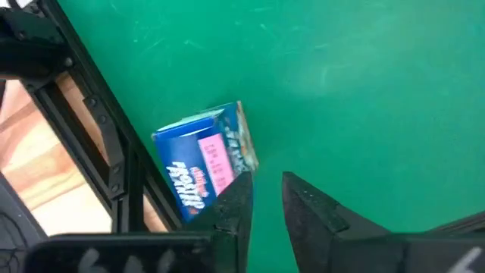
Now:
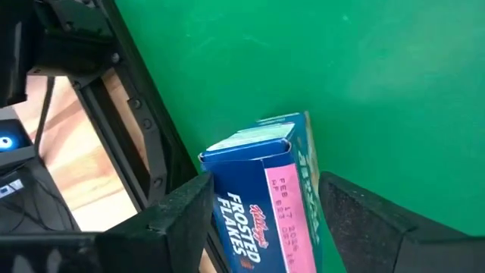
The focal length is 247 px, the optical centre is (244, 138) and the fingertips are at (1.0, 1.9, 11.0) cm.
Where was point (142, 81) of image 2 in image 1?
[96, 82]
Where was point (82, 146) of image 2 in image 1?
[38, 147]
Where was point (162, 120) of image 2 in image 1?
[117, 116]
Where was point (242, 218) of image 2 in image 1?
[186, 178]
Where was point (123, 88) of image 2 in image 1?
[78, 89]
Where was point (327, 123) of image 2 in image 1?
[260, 113]
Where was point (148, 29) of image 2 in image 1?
[98, 36]
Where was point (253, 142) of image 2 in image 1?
[190, 121]
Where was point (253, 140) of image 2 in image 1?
[191, 120]
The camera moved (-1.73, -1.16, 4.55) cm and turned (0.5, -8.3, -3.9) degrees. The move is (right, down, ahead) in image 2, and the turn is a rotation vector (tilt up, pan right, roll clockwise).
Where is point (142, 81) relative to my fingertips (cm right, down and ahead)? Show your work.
Same point in image 1: (96, 82)
Lens distortion: small
With the camera's turn undone = (96, 82) rotated by (-0.5, 8.3, 3.9) degrees = (145, 80)
Shift in x = 145 - 142 = 3 px, too small to triangulate
Depth: about 21.7 cm
Right of the camera = (x - centre x) * depth / focal length = (142 - 244) * 21.7 / 247 = -9.0 cm
Down from the camera = (y - centre y) * depth / focal length = (81 - 138) * 21.7 / 247 = -5.0 cm
From the fingertips = (right, down, depth) - fingertips = (-9.0, -5.0, 21.7) - (1.0, 1.9, 11.0) = (-10.0, -6.9, 10.7) cm
Between the fingers? no
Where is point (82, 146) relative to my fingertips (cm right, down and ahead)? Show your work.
Same point in image 1: (38, 147)
Lens distortion: small, but the parallax is too slight for a reliable depth
Depth: about 26.9 cm
Right of the camera: about -17.8 cm
Down from the camera: about 0.9 cm
From the fingertips = (right, down, depth) - fingertips = (-17.8, 0.9, 26.9) - (1.0, 1.9, 11.0) = (-18.8, -1.0, 15.9) cm
Between the fingers? no
